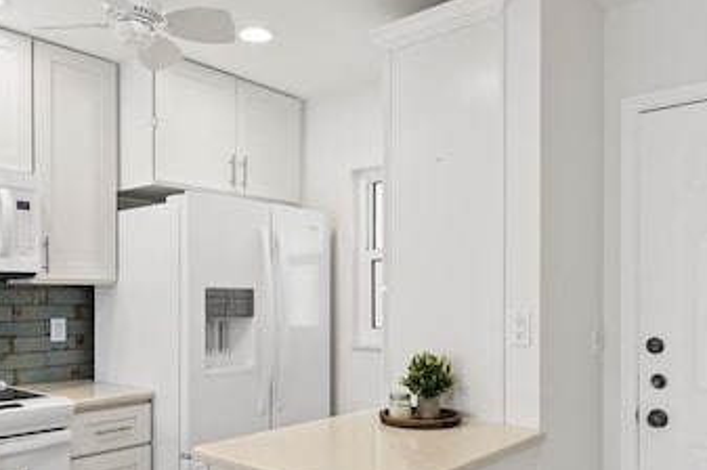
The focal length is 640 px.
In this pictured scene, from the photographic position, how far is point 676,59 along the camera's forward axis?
253cm

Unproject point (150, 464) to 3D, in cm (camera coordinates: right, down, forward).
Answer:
(-98, 110, 296)

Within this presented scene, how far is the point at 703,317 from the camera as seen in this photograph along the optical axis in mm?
2353

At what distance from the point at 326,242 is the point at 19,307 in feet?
5.26

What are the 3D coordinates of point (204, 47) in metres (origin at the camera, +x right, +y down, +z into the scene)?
(-0.72, -0.89, 3.22)

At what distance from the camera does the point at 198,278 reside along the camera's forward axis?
115 inches

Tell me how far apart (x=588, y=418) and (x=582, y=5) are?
1.57 meters

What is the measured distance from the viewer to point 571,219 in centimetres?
236

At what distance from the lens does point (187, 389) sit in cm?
283

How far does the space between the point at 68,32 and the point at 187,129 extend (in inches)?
26.3

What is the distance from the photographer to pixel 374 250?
3.66 metres

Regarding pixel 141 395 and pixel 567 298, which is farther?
pixel 141 395

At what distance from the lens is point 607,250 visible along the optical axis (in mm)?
2588

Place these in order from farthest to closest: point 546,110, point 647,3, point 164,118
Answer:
1. point 164,118
2. point 647,3
3. point 546,110

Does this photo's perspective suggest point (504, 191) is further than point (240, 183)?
No

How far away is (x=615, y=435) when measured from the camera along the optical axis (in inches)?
97.9

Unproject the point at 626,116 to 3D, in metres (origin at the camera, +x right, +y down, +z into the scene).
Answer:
(1.08, -0.46, 2.60)

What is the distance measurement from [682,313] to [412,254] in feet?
3.43

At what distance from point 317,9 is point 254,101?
1060mm

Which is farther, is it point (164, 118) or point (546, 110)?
point (164, 118)

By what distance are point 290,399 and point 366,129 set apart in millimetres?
1543

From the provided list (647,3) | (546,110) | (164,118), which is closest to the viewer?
(546,110)

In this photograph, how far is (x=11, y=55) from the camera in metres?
2.96
